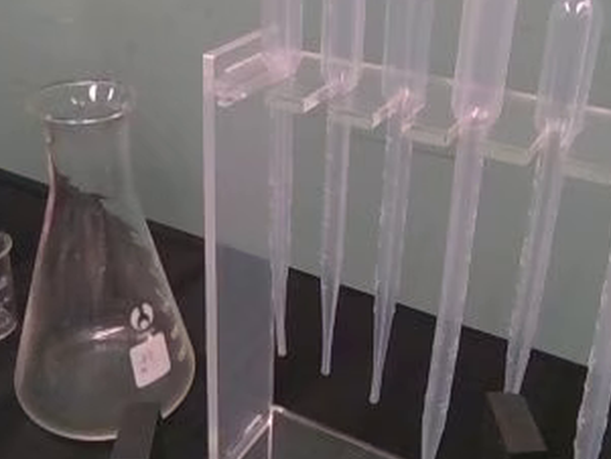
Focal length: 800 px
**Question:** camera to the spot at pixel <309, 309> longer than camera to the spot at pixel <266, 275>?
A. Yes
B. No
**Answer:** A

**Question:** What's the camera depth reading for the spot at pixel <459, 195>?
A. 13.3 cm
B. 24.5 cm
**Answer:** B

**Question:** Report the depth value at the spot at pixel <565, 370>.
A. 41.4 cm
B. 23.0 cm
**Answer:** A

**Question:** Which object, the spot at pixel <482, 141> or the spot at pixel <171, 63>, has more distance to the camera?
A. the spot at pixel <171, 63>
B. the spot at pixel <482, 141>
**Answer:** A

**Question:** If I'm looking through this camera, how far away is the spot at pixel <5, 285>?
A. 138.0 cm
B. 23.0 cm
C. 41.7 cm
D. 75.9 cm
**Answer:** C

**Question:** Please estimate how far the spot at pixel <171, 63> lies from the spot at pixel <565, 370>.
A. 54.7 cm
B. 157.9 cm
C. 92.9 cm
D. 32.2 cm
**Answer:** A

